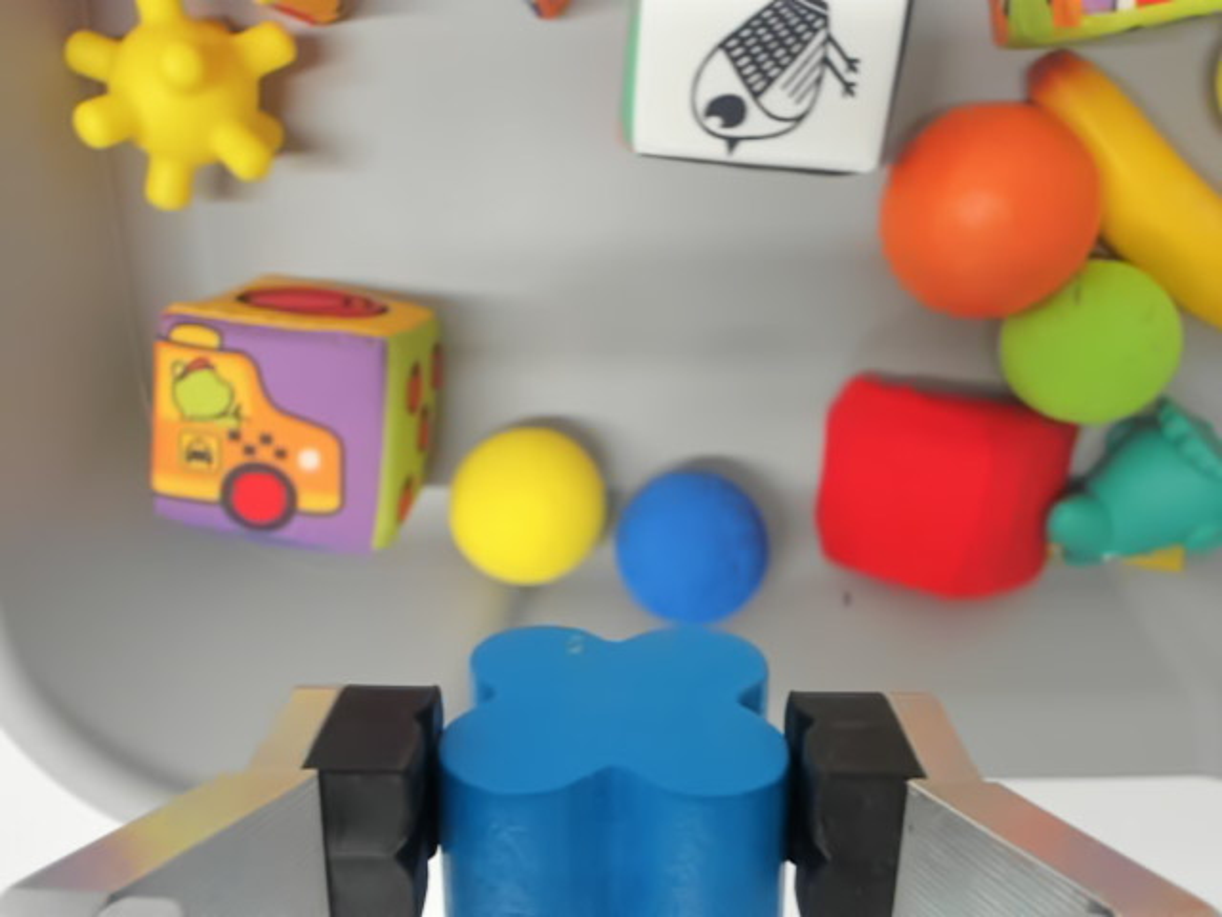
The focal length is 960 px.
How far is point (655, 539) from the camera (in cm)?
36.5
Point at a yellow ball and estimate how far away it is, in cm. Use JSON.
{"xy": [527, 503], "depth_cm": 35.5}
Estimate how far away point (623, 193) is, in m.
0.378
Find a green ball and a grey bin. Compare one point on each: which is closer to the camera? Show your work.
Green ball: pixel (1091, 341), depth ≈ 33.7 cm
Grey bin: pixel (573, 268), depth ≈ 38.6 cm
Compare the depths: 33.7 < 38.6
Closer to the camera: green ball
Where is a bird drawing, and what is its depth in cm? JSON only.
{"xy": [768, 77], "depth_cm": 29.1}
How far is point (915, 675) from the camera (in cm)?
39.0
